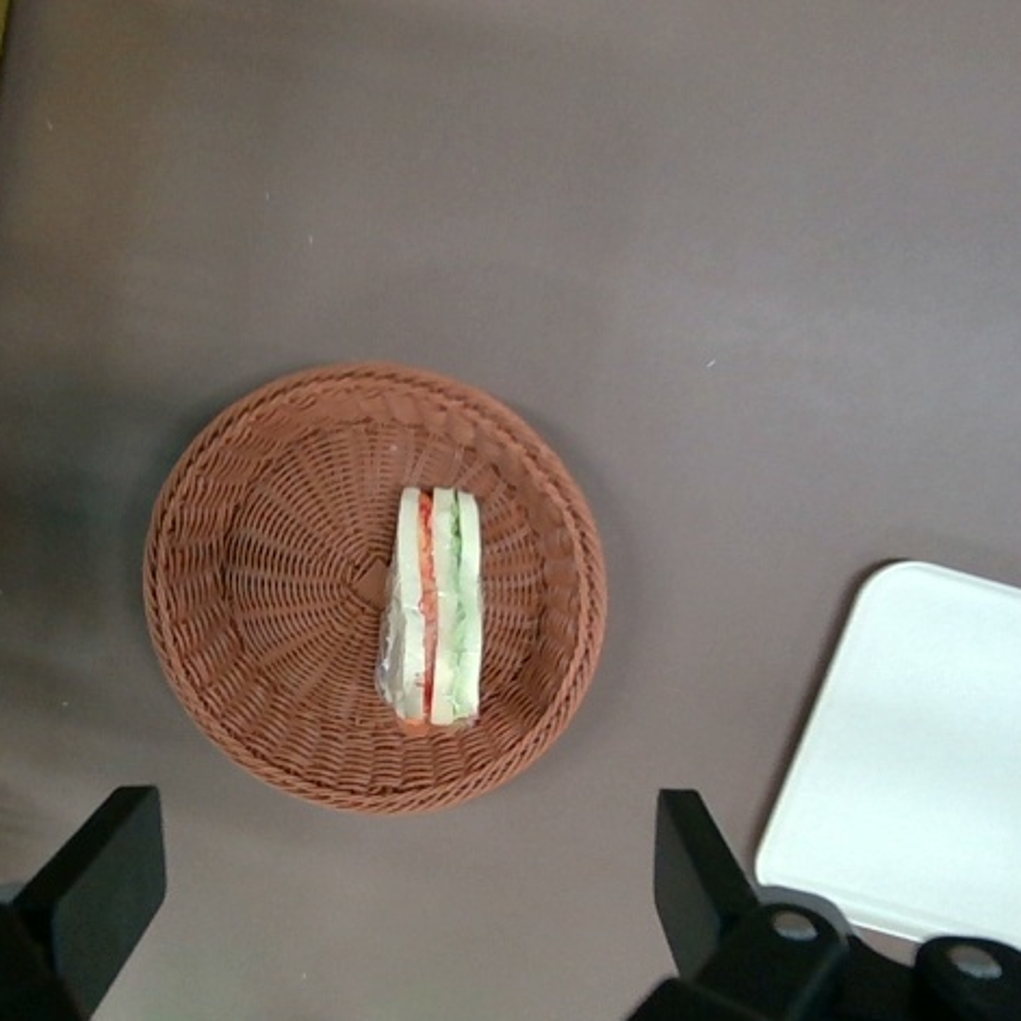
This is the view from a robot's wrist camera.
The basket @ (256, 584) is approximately 29.2 cm in width.
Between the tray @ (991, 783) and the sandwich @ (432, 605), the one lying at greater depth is the tray.
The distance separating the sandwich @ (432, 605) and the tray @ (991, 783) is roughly 41.5 cm.
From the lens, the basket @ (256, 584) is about 57.3 cm away.
